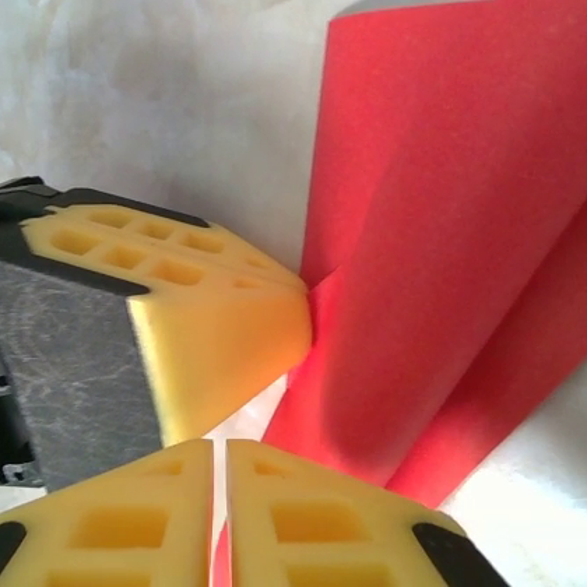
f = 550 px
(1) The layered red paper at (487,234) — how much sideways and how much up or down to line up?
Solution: 4.3 cm to the right, 3.7 cm up
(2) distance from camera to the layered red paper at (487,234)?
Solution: 8.9 cm
